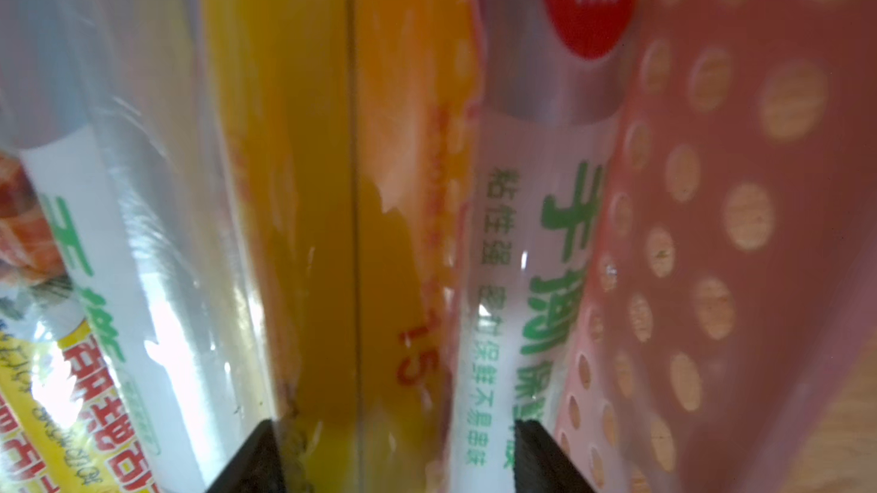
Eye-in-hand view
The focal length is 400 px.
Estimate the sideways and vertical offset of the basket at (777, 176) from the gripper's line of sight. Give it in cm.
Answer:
right 4.6 / up 7.0
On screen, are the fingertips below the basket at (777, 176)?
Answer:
yes
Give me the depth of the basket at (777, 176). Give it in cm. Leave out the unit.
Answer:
5.1
